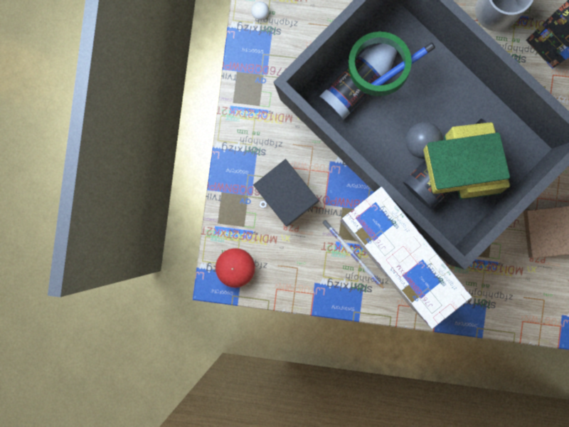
Please tell me the depth of the pen at <401, 66> as seen from the camera. A rough figure will do.
~128 cm.

Could you estimate how far the ball at <259, 11> is from the camera? A rough figure will do.
~134 cm.

hey which is further back, the spot at pixel <208, 35> or the pencil at <353, 253>
The spot at pixel <208, 35>.

Work out whether the sponge at <466, 162> or the spot at pixel <200, 173> is the more distant one.
The spot at pixel <200, 173>.

what is distance of the spot at pixel <553, 241> to the camera
A rough figure will do.
~131 cm.

How far back from the lens is the spot at pixel <359, 172>? A rough figure will do.
~128 cm.

Where along the depth axis is the spot at pixel <373, 26>, counting from the camera? A rough figure will do.
~136 cm.

How far away does the spot at pixel <336, 206> sit from the point where this was shot? A rough figure will do.
~136 cm.

